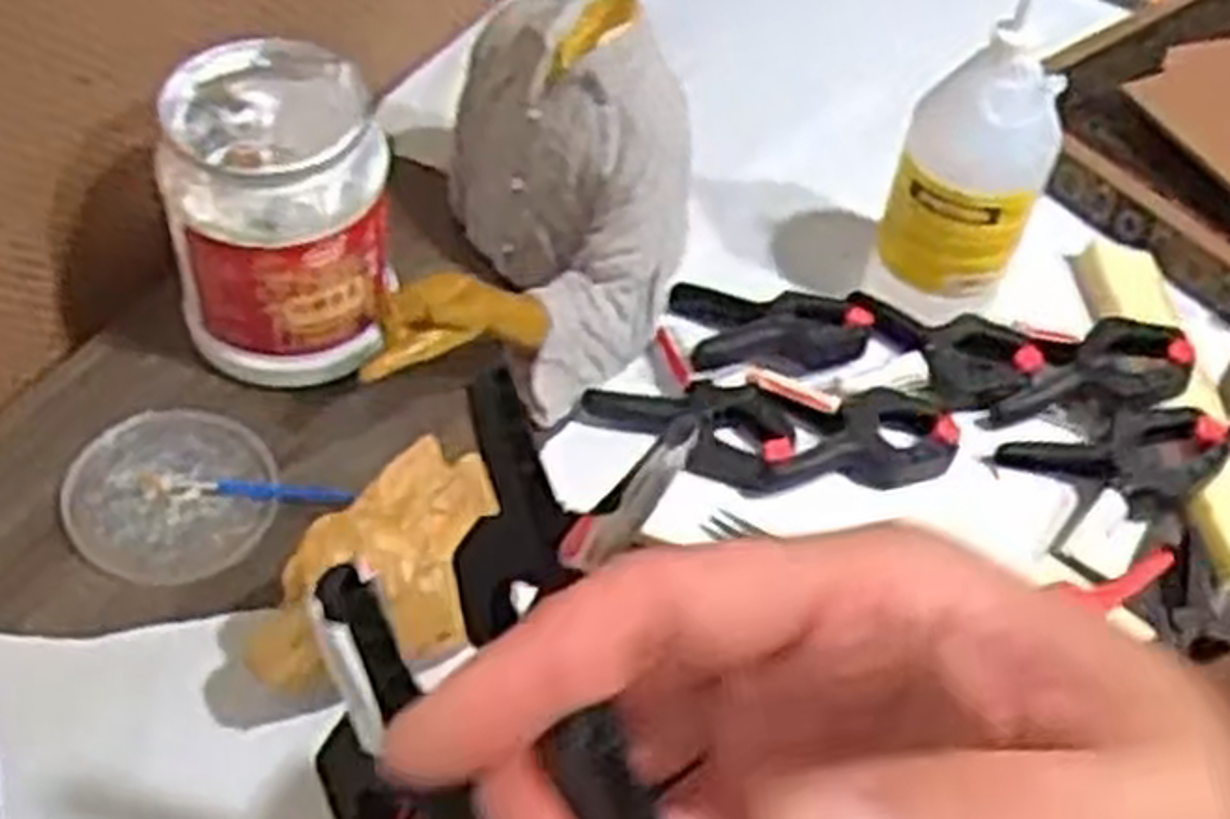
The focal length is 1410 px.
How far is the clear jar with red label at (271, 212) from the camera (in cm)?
72.8
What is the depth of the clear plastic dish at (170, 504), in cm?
71.4
